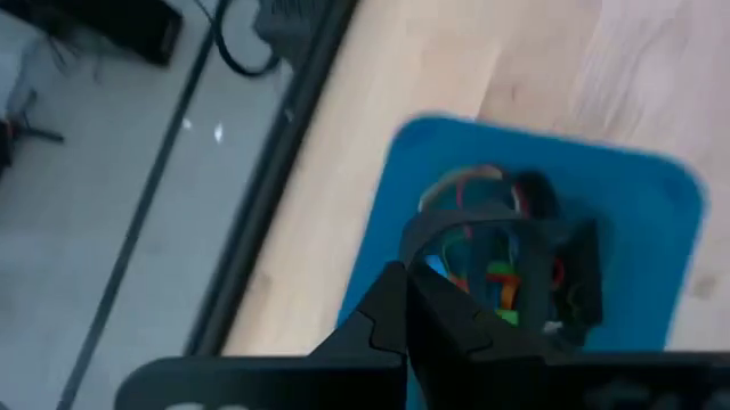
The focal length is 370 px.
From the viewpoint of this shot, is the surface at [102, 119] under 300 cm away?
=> yes
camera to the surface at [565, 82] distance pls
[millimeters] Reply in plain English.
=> Seen from the camera, the surface at [565, 82] lies at a depth of 219 mm.
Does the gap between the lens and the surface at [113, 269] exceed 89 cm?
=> yes
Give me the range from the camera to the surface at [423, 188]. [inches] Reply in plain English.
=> The z-distance from the camera to the surface at [423, 188] is 7.7 in.
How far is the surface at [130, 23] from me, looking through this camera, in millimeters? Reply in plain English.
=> In this image, the depth of the surface at [130, 23] is roughly 1347 mm.
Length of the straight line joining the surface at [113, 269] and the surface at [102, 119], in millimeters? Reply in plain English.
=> The distance of the surface at [113, 269] from the surface at [102, 119] is about 676 mm.
